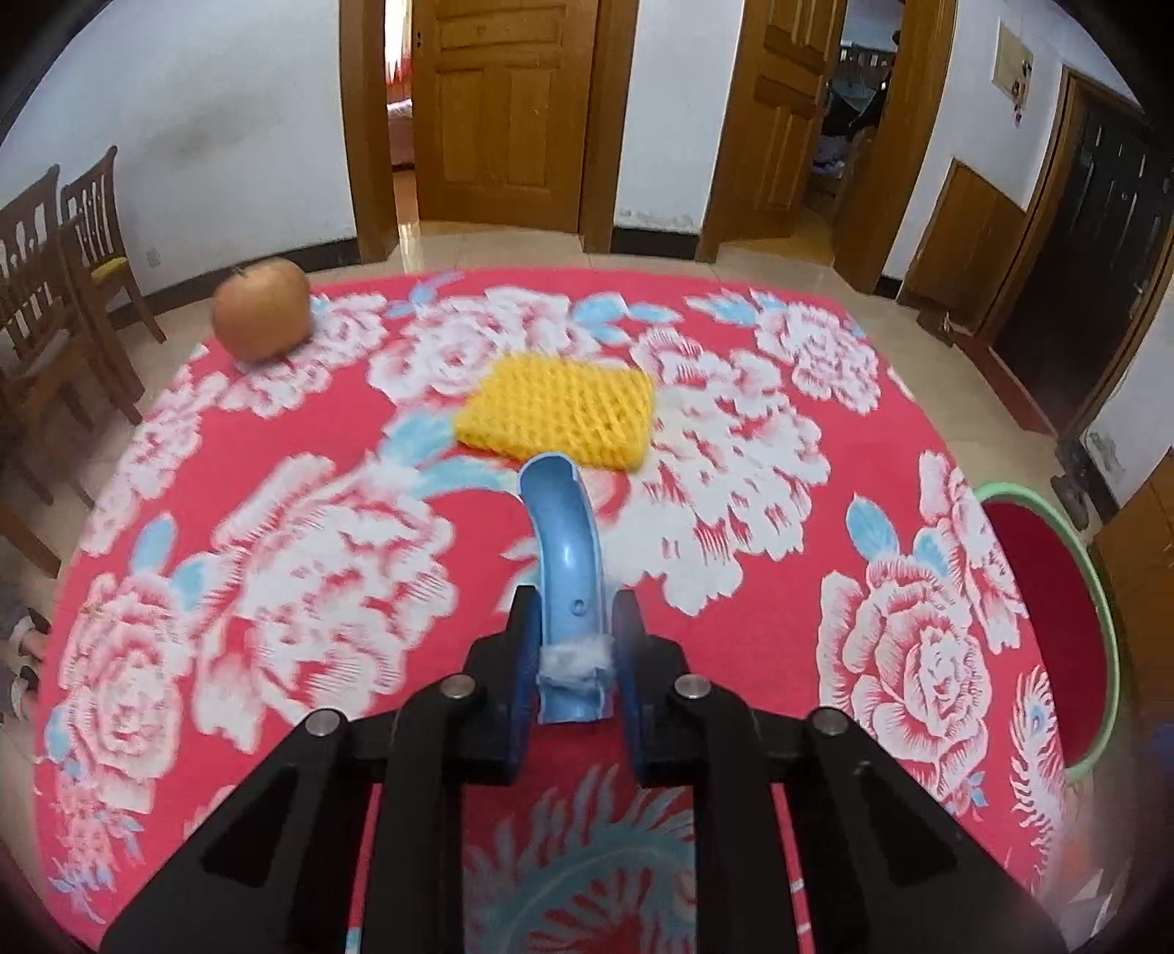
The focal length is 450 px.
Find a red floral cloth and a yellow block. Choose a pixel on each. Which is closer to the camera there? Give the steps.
Red floral cloth: pixel (295, 541), depth ≈ 16.0 cm
Yellow block: pixel (532, 405), depth ≈ 19.5 cm
Depths: 16.0 < 19.5
Closer: red floral cloth
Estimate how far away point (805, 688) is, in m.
0.139
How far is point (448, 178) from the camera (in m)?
1.582
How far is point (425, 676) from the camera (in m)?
0.134
